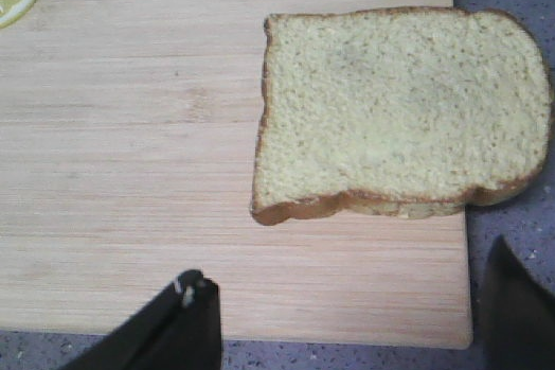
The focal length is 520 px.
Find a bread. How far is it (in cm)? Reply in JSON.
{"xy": [410, 111], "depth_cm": 25.1}
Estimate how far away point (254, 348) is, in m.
0.247
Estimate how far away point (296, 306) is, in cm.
23.7
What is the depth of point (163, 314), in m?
0.091
